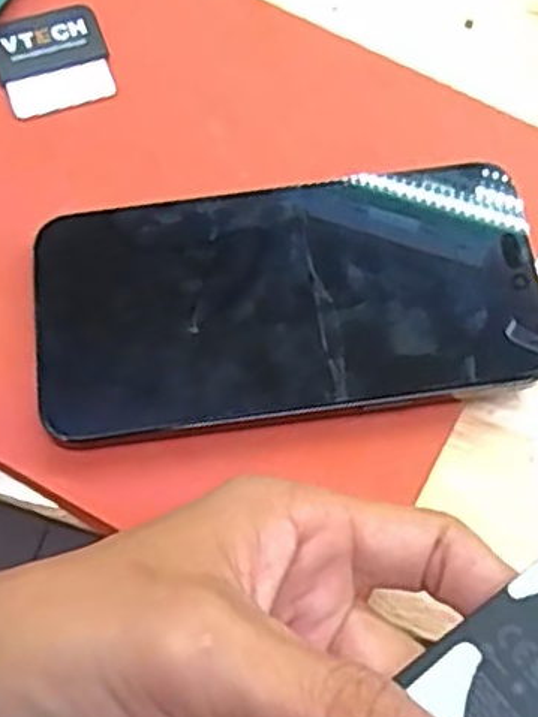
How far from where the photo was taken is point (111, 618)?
17.7 cm

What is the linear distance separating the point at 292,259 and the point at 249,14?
0.113 m

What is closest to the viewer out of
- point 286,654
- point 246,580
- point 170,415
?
point 286,654

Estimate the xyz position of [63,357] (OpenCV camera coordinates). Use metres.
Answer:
(-0.064, -0.001, 0.283)

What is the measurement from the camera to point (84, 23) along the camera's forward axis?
33.1 centimetres

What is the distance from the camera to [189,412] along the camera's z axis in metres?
0.274

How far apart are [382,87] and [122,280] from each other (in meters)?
0.120

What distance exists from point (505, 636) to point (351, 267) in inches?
5.06

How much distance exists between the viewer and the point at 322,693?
0.171 metres

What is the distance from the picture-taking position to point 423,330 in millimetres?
280

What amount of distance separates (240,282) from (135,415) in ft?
0.174

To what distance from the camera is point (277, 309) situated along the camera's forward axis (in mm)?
283

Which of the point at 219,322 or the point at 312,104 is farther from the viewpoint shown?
the point at 312,104

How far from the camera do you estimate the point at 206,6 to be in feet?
1.108

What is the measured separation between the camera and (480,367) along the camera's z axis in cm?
27.7

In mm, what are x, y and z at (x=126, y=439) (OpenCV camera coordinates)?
(-44, 25, 280)

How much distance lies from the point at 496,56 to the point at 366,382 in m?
0.150

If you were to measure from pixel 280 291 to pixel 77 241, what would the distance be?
6.9cm

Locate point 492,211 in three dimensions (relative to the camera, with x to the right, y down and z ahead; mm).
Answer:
(74, -49, 297)

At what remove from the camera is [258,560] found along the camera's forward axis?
0.662 ft

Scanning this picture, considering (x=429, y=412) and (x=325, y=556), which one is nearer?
(x=325, y=556)

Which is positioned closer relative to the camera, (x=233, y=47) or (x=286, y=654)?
(x=286, y=654)

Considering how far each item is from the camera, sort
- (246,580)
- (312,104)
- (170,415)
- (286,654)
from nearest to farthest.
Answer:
(286,654) → (246,580) → (170,415) → (312,104)
